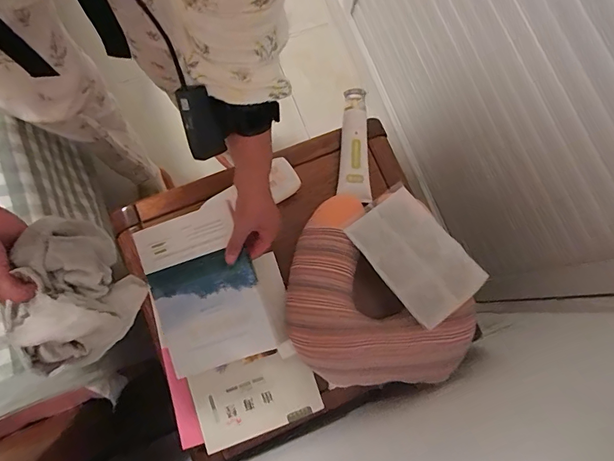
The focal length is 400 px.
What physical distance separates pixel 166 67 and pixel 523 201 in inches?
26.40

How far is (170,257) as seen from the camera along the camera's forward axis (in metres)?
0.55

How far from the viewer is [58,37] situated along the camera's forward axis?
23.88 inches

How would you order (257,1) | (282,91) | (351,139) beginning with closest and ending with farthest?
1. (257,1)
2. (282,91)
3. (351,139)

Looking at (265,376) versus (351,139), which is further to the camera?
(351,139)

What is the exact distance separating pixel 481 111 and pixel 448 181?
9.25 inches

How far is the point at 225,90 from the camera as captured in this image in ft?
1.25

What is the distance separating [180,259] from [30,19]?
387 millimetres

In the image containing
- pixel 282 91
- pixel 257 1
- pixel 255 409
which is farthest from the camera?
pixel 255 409

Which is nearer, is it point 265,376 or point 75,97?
point 265,376

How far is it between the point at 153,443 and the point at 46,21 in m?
0.65

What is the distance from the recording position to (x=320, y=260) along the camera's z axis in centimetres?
59.6

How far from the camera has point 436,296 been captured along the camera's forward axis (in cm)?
56.4

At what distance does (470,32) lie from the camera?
2.333 feet

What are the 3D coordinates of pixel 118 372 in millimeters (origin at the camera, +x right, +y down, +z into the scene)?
(-313, 235, 675)

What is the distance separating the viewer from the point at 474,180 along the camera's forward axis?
0.87 meters

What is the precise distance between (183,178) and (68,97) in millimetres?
516

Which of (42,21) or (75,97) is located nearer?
(42,21)

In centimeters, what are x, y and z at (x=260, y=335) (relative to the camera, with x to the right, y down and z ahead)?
(-6.2, 14.0, 53.9)

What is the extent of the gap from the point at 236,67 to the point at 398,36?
2.318 ft

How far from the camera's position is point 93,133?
77.4 cm

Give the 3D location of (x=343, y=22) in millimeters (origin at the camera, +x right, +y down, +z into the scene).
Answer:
(112, -638, 1242)

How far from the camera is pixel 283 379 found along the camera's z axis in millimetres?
578
